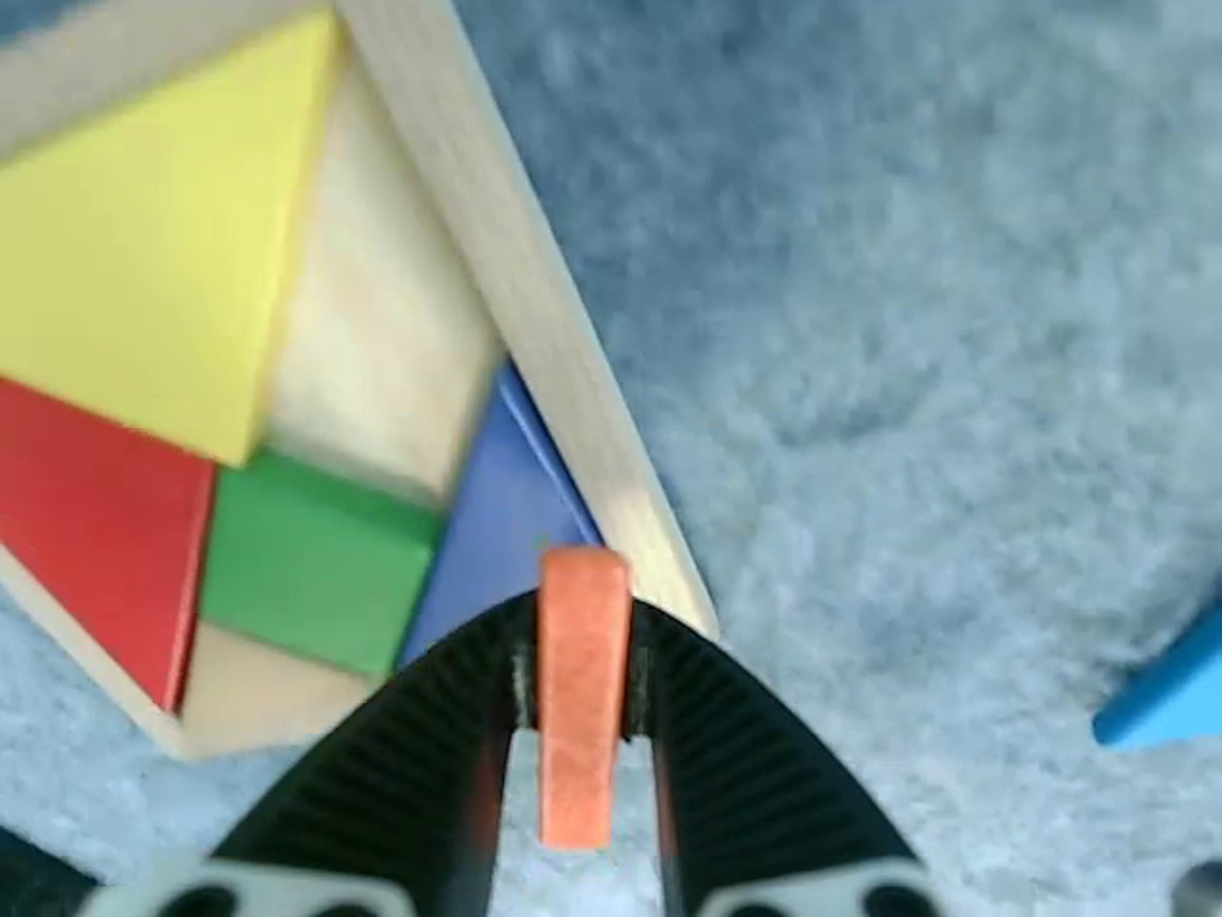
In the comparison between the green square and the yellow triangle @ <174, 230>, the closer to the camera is the yellow triangle.
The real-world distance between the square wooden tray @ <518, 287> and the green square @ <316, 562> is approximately 6.2 cm.
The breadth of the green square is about 3.5 cm.
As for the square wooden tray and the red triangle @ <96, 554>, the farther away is the red triangle.
